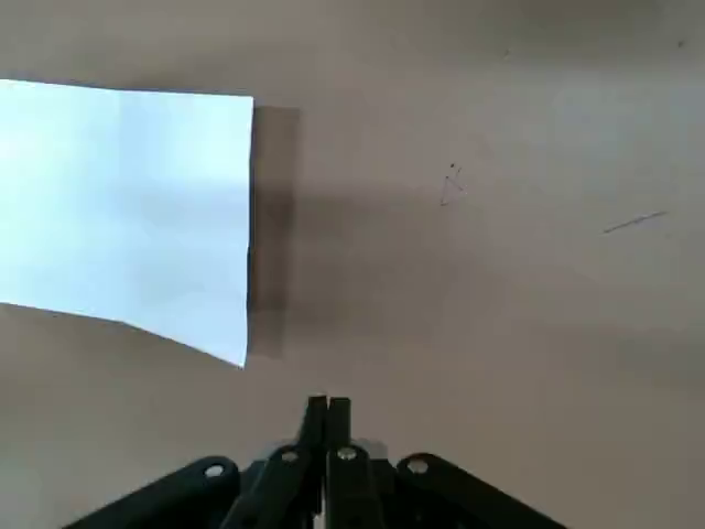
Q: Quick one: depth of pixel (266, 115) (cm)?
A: The camera is 33.1 cm from pixel (266, 115).
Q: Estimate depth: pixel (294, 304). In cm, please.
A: 36.0 cm.
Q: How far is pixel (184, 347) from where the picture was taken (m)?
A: Looks like 0.395 m.
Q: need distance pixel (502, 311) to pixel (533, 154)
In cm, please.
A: Somewhere around 11.5 cm.
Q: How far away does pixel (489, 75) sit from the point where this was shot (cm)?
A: 28.9 cm.
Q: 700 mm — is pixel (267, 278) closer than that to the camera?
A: yes
